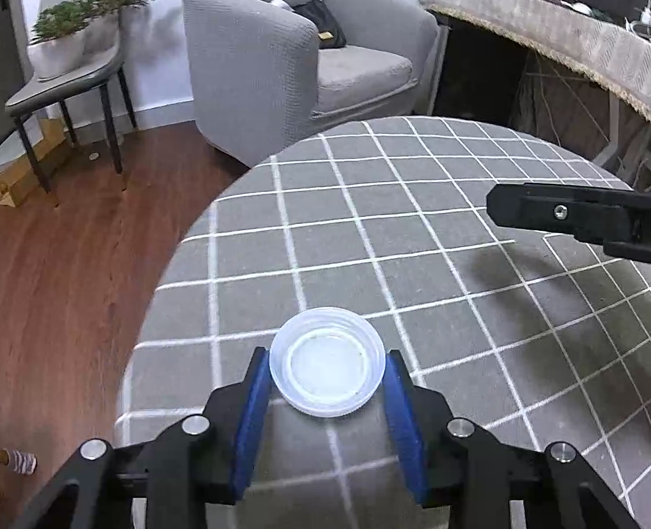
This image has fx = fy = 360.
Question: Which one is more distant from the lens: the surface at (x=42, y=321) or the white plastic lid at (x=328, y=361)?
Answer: That's the surface at (x=42, y=321).

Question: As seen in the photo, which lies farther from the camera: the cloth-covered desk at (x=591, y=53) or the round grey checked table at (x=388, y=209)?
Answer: The cloth-covered desk is the farther one.

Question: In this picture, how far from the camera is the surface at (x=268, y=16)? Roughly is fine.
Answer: Approximately 24 inches.

